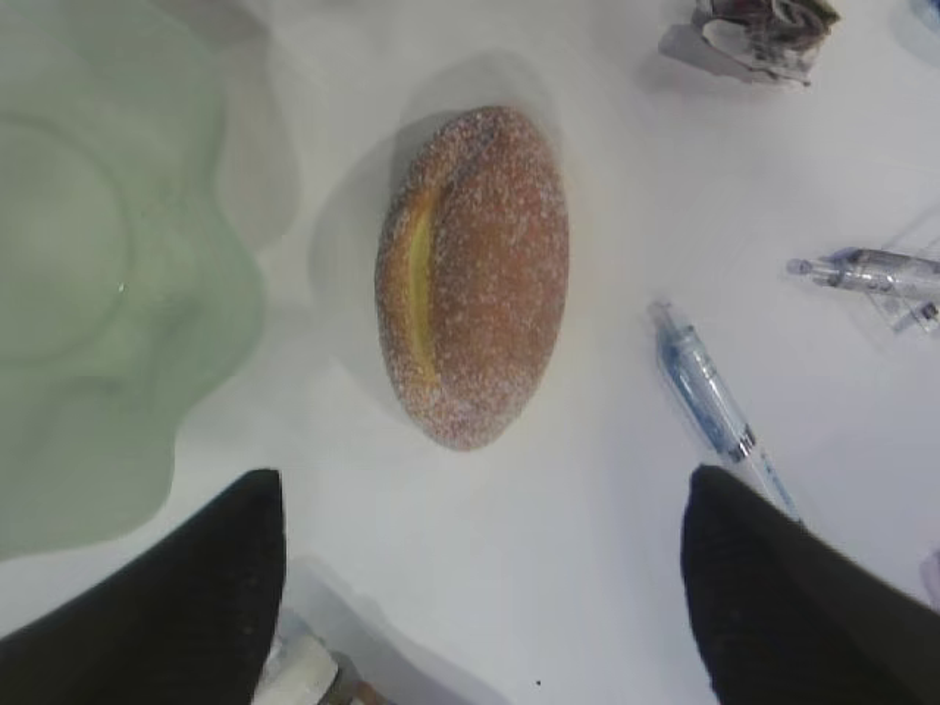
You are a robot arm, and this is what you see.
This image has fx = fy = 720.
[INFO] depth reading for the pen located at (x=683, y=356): 26.8cm.
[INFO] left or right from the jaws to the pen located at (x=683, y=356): Right.
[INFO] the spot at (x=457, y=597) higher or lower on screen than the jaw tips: Lower.
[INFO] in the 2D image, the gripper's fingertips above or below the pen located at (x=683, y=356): Below.
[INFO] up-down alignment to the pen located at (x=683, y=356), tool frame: Down: 3.3cm.
